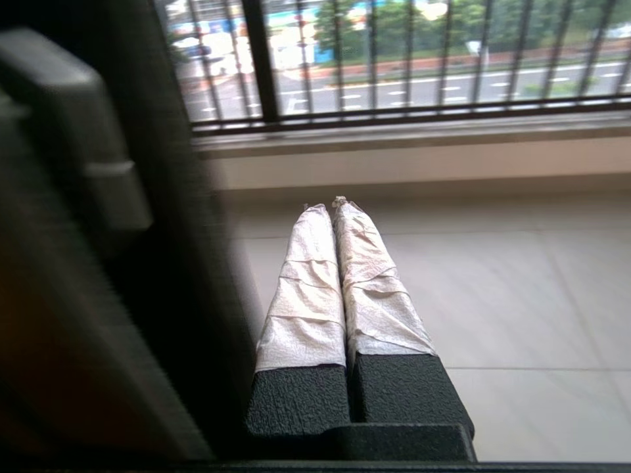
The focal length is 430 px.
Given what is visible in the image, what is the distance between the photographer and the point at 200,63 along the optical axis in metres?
1.651

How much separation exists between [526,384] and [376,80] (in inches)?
46.08

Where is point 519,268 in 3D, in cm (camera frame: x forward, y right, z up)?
(150.9, 70.4, -11.2)

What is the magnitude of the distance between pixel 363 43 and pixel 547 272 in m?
1.037

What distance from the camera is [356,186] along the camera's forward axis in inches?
72.90

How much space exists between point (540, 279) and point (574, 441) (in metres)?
0.548

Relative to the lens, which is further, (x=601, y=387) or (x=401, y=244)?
(x=401, y=244)

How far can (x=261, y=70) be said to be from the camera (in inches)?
65.37

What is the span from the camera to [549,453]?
3.382 ft

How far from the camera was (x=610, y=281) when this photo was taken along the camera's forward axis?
1.438 m

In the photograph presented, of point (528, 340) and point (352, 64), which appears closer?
point (528, 340)

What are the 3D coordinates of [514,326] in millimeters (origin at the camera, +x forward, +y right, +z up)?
(1333, 610, -279)

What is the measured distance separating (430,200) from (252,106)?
0.836 metres

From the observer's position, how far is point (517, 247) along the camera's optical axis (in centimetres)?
158.5

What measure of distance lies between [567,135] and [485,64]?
1.348ft

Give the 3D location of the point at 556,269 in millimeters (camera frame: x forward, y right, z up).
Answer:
(1498, 824, -113)

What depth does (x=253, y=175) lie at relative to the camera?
1.833m

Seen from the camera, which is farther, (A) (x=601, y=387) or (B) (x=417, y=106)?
(B) (x=417, y=106)

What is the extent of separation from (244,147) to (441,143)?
2.548 ft

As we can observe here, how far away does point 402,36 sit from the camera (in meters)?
1.564

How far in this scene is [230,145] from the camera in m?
1.730
